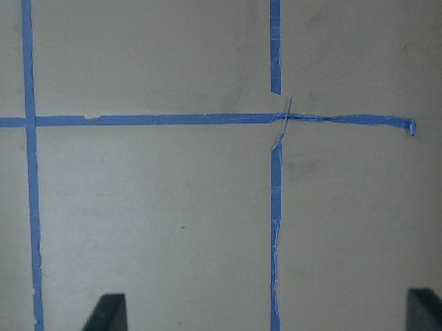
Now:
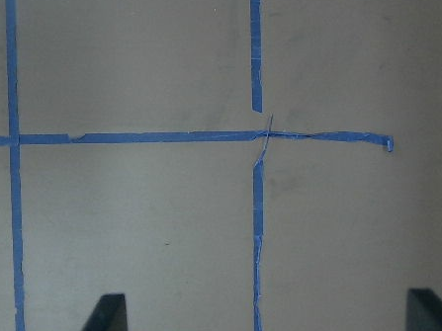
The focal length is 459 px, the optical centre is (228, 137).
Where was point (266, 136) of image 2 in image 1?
[285, 119]
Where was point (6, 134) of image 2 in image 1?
[22, 116]
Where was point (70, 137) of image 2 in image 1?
[86, 119]
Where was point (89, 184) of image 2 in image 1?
[105, 166]
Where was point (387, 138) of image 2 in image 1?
[409, 122]
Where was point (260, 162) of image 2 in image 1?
[278, 145]
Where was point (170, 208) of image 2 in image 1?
[187, 192]
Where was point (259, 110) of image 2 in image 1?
[278, 92]
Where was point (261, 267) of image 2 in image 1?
[278, 251]
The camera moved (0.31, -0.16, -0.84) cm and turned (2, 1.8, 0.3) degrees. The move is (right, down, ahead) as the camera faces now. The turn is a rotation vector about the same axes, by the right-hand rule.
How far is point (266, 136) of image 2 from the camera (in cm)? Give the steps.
Same point in image 1: (285, 119)
Lens distortion: small
With the camera's turn undone = (285, 119) rotated by (-2, -1.8, -0.3) degrees = (270, 135)
Shift in x = 270 − 266 = 4 px, too small to triangulate
Depth ≈ 46.0 cm
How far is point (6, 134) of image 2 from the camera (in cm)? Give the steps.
Same point in image 1: (22, 116)
Lens distortion: small
With the camera's turn undone = (22, 116) rotated by (-2, -1.8, -0.3) degrees = (5, 133)
Shift in x = 5 − 6 = -1 px, too small to triangulate
Depth ≈ 46.1 cm
